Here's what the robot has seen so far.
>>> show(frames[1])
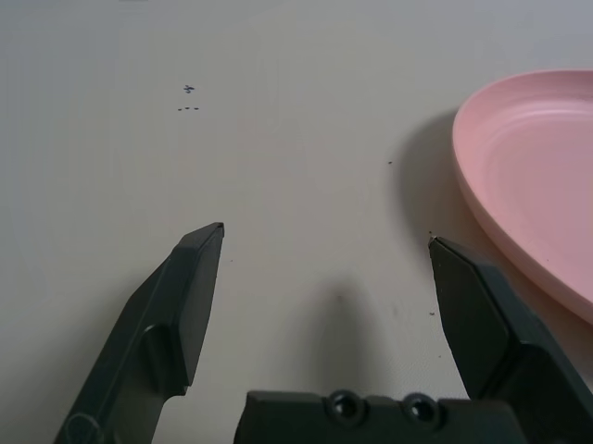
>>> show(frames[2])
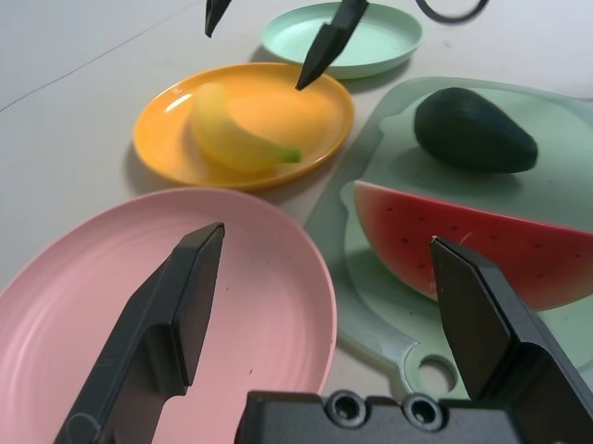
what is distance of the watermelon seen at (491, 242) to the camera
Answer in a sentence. The depth at the watermelon seen at (491, 242) is 15.9 cm.
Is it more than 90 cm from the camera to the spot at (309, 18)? No
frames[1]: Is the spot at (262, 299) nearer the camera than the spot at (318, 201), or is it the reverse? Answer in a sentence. In the depth comparison of the spot at (262, 299) and the spot at (318, 201), the closer one is the spot at (262, 299).
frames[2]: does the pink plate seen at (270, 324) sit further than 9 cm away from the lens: Yes
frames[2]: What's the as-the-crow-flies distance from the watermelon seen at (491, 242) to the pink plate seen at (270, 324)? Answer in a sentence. A straight line from the watermelon seen at (491, 242) to the pink plate seen at (270, 324) would be 11.3 cm long.
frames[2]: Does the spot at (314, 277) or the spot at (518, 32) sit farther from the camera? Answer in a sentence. When the spot at (314, 277) and the spot at (518, 32) are compared by camera distance, the farther is the spot at (518, 32).
